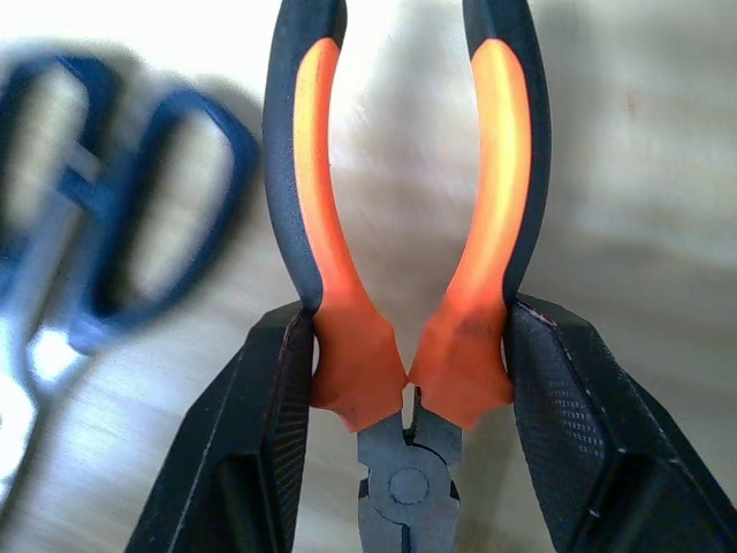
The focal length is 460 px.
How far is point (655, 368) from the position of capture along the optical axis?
0.111m

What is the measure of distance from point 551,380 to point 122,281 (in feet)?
0.387

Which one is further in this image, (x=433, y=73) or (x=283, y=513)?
(x=433, y=73)

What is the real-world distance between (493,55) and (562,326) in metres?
0.048

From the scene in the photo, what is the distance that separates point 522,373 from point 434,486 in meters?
0.030

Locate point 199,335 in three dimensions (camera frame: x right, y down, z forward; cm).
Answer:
(-4.6, 1.7, 12.9)

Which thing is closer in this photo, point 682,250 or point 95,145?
point 682,250

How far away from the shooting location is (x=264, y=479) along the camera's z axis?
0.061 metres

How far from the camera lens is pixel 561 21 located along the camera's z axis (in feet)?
0.394

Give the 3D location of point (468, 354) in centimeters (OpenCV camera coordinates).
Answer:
(2.0, 1.5, 8.6)

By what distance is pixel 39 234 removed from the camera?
0.132 m

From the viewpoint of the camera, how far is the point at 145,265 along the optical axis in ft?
0.434

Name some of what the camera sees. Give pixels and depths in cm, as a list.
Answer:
- long-nose pliers [313, 196]: 8.1 cm

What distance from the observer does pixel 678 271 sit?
11.3 cm

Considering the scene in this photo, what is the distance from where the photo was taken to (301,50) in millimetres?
78

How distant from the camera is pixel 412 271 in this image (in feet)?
0.397

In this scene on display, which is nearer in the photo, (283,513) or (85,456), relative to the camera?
(283,513)

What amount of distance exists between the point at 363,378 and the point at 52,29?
0.146 metres
